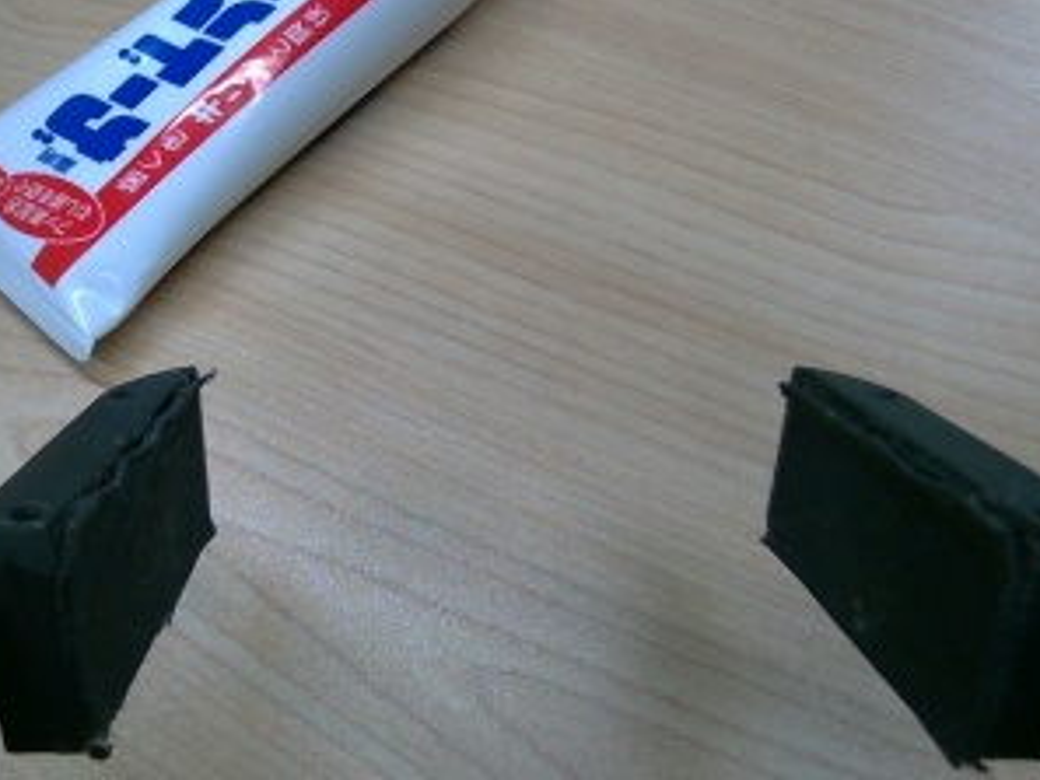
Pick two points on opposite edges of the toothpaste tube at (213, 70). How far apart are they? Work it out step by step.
Real size ~ 4.1 cm
Edges: (155, 7), (293, 156)
Apparent size = sqrt((293 - 155)**2 + (156 - 7)**2) = 203 px
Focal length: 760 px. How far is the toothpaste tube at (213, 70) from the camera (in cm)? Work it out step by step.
Depth = focal length * real size / apparent size = 760 * 4.1 / 203 = 15.3 cm
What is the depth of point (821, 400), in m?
0.085
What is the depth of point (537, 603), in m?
0.118
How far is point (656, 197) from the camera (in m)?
0.164
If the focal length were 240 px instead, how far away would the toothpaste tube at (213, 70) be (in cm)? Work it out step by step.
Depth = focal length * real size / apparent size = 240 * 4.1 / 203 = 4.8 cm
